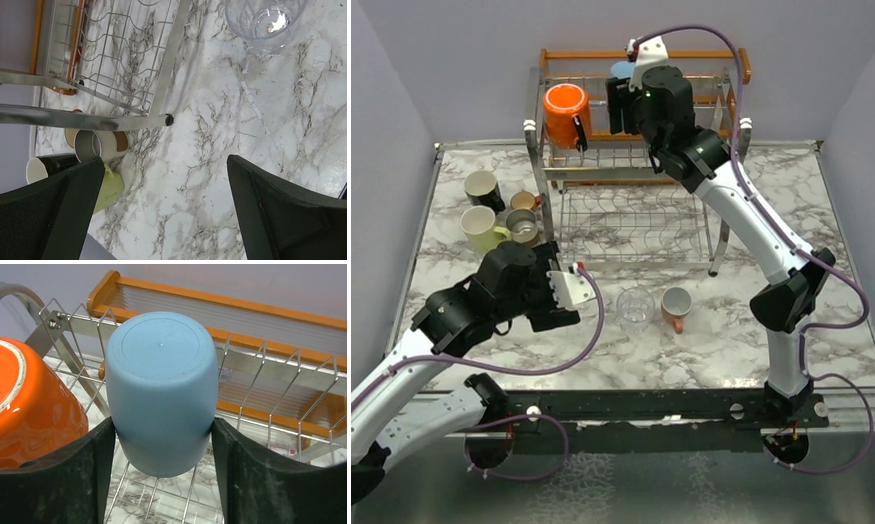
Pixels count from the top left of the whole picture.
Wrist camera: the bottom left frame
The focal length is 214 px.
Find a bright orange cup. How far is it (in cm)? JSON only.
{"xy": [32, 410], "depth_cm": 12.2}
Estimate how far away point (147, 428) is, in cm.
10.8
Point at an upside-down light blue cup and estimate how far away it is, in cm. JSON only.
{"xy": [159, 382], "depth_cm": 9.1}
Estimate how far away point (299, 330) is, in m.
0.374
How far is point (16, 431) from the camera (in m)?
0.116
